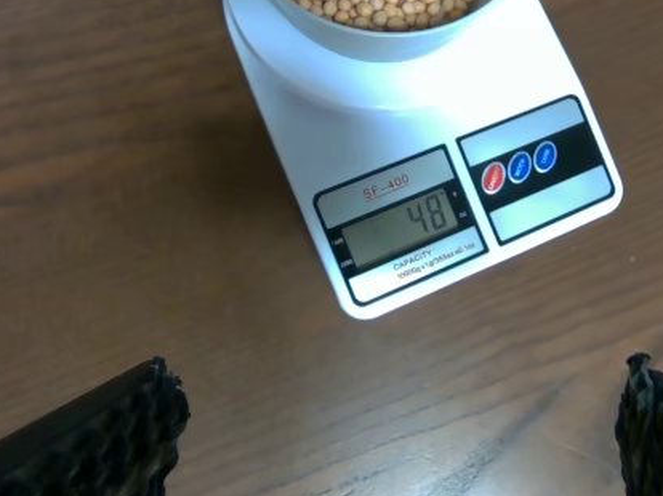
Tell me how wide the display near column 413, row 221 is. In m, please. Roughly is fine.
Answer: Measured across, the display near column 413, row 221 comes to 0.02 meters.
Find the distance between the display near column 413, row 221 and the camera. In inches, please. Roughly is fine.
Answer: The display near column 413, row 221 sits 10 inches from the camera.
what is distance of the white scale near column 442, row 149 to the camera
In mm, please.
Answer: The depth of the white scale near column 442, row 149 is 248 millimeters.
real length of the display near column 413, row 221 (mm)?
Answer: In real life, the display near column 413, row 221 is about 51 millimeters long.
